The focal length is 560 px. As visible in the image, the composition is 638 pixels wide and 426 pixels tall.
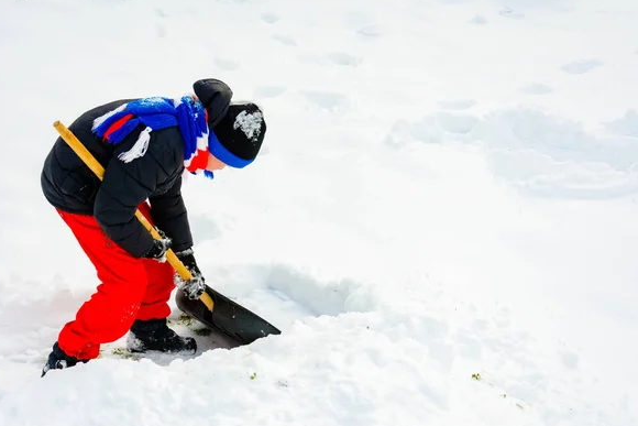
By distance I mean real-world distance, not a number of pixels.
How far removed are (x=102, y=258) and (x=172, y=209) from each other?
19.3 inches

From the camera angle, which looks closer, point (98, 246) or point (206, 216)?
point (98, 246)

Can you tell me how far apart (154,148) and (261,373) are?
96 cm

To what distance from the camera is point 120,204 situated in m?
2.17

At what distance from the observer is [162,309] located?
2887 mm

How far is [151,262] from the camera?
2.79 metres

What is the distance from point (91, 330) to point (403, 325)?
4.63 ft

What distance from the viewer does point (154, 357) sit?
2855 mm

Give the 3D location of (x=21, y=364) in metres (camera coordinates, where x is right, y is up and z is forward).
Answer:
(-1.35, -0.69, 2.55)

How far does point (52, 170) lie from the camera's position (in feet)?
7.73

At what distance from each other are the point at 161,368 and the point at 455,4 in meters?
8.40

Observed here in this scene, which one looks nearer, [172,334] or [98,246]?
[98,246]

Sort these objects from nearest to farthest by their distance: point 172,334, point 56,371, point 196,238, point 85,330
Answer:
1. point 56,371
2. point 85,330
3. point 172,334
4. point 196,238

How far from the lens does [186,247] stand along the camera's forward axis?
9.75ft

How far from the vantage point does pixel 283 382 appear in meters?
2.15

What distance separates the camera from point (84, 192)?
2336mm

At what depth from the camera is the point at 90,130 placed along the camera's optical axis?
90.4 inches

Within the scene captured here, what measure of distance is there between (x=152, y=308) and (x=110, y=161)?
0.97 m

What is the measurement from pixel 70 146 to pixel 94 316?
735mm

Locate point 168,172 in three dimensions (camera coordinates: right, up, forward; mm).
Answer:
(-597, 162, 2231)

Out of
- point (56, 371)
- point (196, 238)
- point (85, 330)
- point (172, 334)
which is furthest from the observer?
point (196, 238)

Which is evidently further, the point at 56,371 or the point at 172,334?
the point at 172,334

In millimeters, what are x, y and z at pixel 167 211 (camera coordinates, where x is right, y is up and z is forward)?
(-769, 6, 2854)
